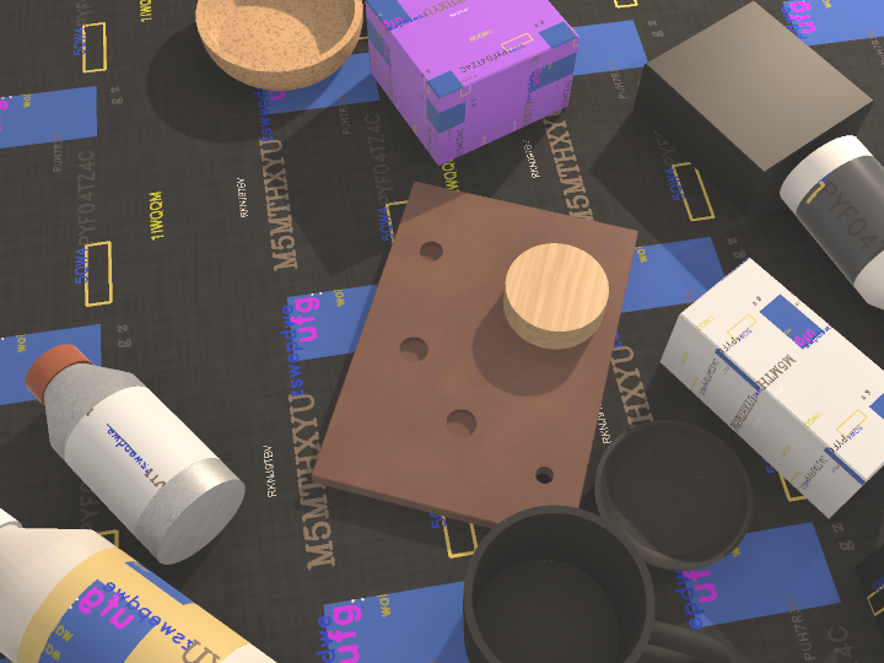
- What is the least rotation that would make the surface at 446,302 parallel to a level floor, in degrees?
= 0
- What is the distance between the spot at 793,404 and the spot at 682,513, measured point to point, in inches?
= 3.0
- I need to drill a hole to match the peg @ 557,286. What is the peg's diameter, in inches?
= 2.1
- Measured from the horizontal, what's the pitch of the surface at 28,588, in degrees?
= 9
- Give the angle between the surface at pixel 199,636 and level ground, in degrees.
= 40
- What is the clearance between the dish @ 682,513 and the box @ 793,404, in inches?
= 0.6
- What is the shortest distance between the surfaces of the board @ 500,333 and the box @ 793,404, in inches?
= 1.0
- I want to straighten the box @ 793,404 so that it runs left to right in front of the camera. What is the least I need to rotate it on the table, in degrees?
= 49
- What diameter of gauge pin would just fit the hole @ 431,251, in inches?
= 0.5
